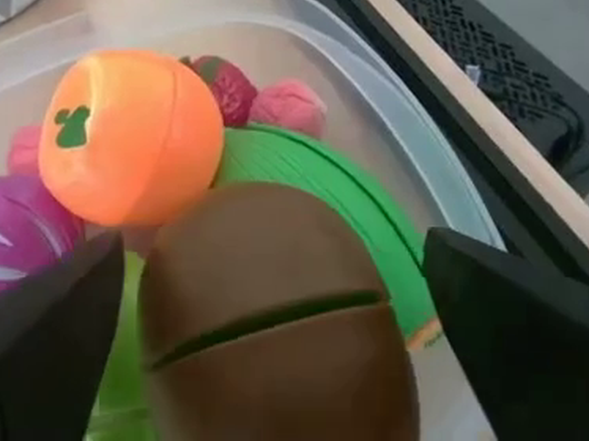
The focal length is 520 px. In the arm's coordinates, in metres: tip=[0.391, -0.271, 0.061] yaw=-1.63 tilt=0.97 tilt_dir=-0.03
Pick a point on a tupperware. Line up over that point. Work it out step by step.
Tupperware: pixel (251, 22)
Where the gripper would land: (276, 248)
Error right in the image: about -0.002 m
Error up in the image: about 0.150 m
Image right, in the arm's axes = (cos(yaw), sin(yaw)) = (cos(-1.63), sin(-1.63)) = (-0.059, -0.998)
Image up, in the arm's axes = (-sin(yaw), cos(yaw)) = (0.998, -0.059)
Move = error right * image right + error up * image up = -0.002 * (-0.059, -0.998) + 0.150 * (0.998, -0.059) = (0.150, -0.007) m
New position = tip + move = (0.391, -0.271) + (0.150, -0.007) = (0.541, -0.278) m
Distance to move = sqrt(0.150^2 + (-0.007)^2) = 0.150 m
Lined up already (within 0.02 m)? 0.150 >= 0.02, so no
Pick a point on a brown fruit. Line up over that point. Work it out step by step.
Brown fruit: pixel (276, 353)
Where the gripper would land: (276, 248)
Error right in the image: about -0.002 m
Error up in the image: about -0.025 m
Image right, in the arm's axes = (cos(yaw), sin(yaw)) = (cos(-1.63), sin(-1.63)) = (-0.059, -0.998)
Image up, in the arm's axes = (-sin(yaw), cos(yaw)) = (0.998, -0.059)
Move = error right * image right + error up * image up = -0.002 * (-0.059, -0.998) + (-0.025) * (0.998, -0.059) = (-0.025, 0.003) m
New position = tip + move = (0.391, -0.271) + (-0.025, 0.003) = (0.366, -0.268) m
Distance to move = sqrt((-0.025)^2 + 0.003^2) = 0.025 m
Lined up already (within 0.02 m)? 0.025 >= 0.02, so no
